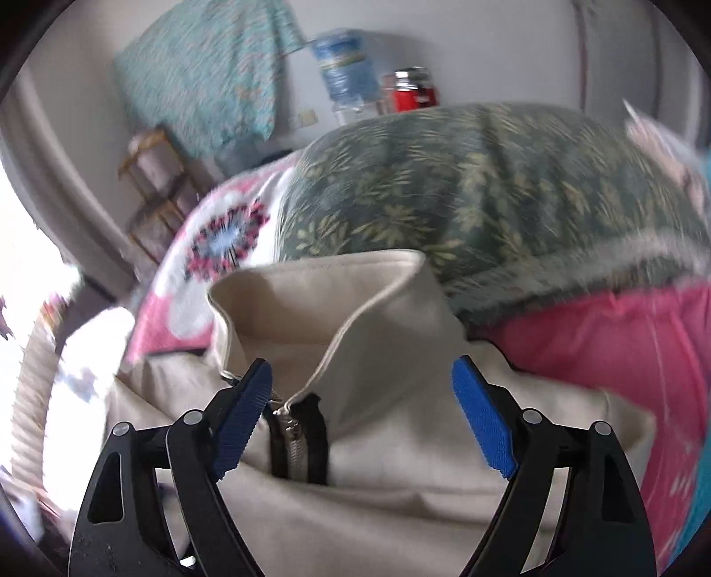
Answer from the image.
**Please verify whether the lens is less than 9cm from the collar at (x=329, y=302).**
no

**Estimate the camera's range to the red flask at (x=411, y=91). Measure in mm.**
About 373mm.

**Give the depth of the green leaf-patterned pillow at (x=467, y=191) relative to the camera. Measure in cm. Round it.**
Roughly 18cm from the viewpoint.

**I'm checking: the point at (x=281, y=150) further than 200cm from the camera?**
no

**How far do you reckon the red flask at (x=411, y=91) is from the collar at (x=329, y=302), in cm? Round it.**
It comes to 42cm.

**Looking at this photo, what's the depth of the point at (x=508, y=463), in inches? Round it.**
Estimated at 2in.

